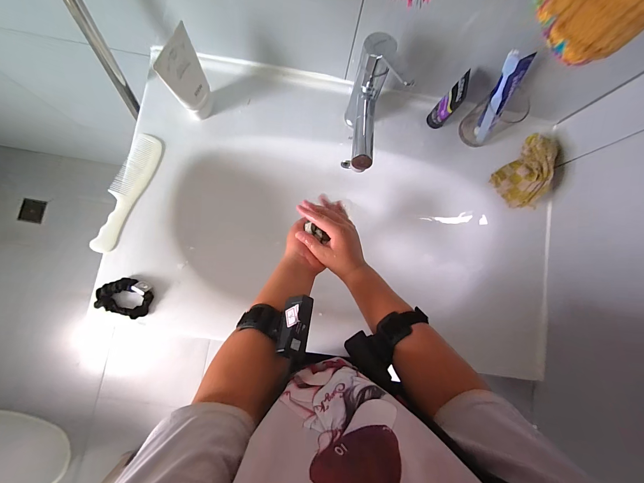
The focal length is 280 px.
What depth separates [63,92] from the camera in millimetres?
1567

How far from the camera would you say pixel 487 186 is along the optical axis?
0.551 metres

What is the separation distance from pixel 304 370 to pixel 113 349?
134.9cm

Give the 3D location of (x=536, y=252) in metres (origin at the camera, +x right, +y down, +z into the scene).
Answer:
(0.411, 0.021, 0.534)

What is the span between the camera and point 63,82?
1542 mm

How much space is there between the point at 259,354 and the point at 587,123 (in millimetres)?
680

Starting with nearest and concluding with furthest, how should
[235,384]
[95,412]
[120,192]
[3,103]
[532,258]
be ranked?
1. [235,384]
2. [120,192]
3. [532,258]
4. [95,412]
5. [3,103]

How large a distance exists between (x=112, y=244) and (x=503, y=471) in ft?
1.940

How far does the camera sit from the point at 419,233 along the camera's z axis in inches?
25.47

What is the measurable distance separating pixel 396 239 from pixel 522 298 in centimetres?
27.4

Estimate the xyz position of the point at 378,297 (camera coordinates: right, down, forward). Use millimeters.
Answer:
(81, 80, 400)

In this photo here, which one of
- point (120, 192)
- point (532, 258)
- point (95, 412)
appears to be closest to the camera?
point (120, 192)

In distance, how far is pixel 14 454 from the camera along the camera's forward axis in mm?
1378

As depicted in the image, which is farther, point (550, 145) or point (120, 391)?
point (120, 391)

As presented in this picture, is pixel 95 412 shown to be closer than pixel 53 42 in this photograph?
Yes

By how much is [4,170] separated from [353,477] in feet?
6.826

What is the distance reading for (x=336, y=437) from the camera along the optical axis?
220 millimetres

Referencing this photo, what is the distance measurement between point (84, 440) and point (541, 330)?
169.5 centimetres

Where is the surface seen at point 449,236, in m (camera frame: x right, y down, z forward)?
(0.281, -0.012, 0.614)

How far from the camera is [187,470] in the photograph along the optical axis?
0.190 m

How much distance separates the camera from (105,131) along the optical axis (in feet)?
5.824

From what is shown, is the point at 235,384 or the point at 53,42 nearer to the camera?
the point at 235,384

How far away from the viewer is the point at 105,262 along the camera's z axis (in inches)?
18.60
